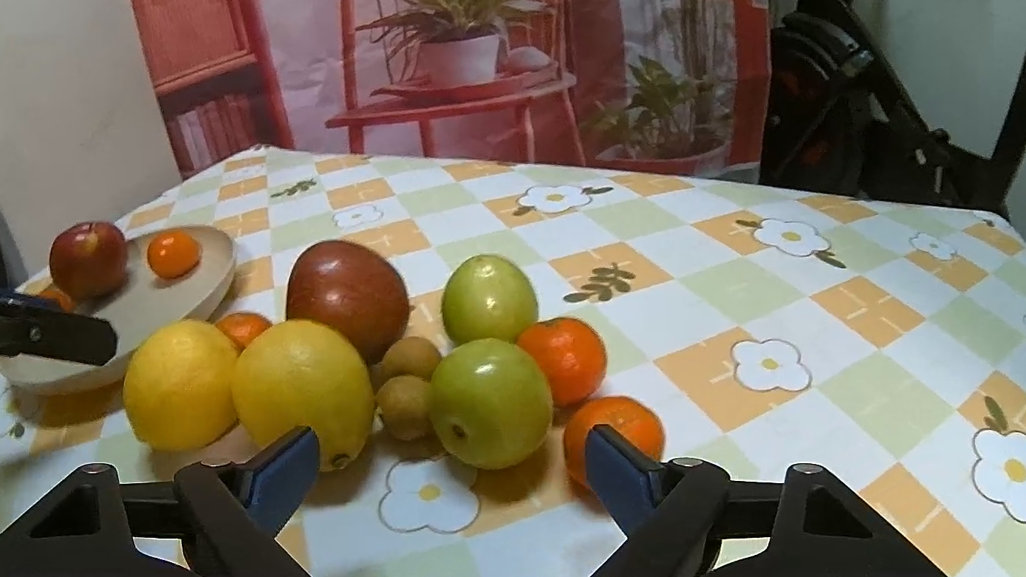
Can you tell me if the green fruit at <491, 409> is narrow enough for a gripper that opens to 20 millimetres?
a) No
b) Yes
a)
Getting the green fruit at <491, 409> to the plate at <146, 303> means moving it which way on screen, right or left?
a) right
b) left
b)
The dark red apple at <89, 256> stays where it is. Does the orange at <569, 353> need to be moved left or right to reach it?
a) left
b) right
a)
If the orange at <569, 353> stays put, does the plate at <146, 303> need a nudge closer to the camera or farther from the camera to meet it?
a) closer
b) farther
a)
